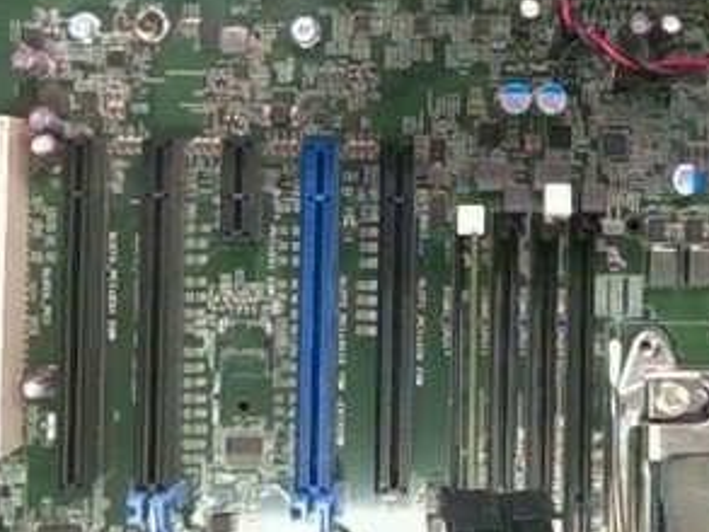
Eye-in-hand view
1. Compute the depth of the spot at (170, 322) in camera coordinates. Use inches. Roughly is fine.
10
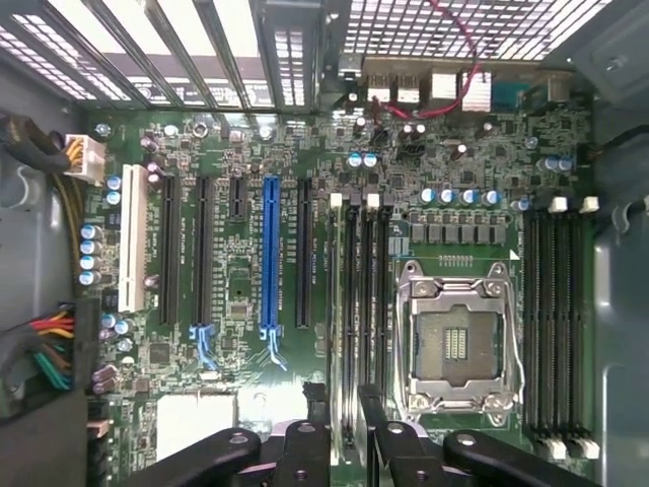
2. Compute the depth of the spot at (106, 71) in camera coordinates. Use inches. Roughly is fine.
8
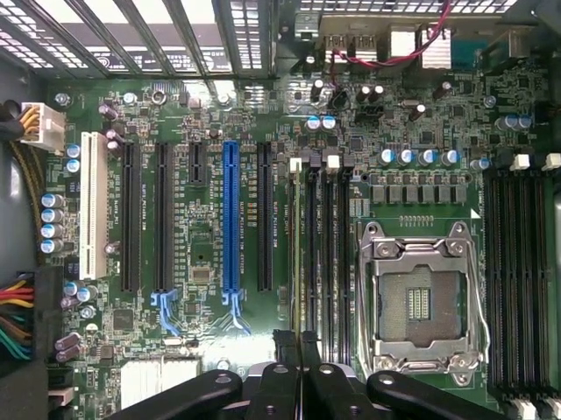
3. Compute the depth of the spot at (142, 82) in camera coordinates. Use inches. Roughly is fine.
9
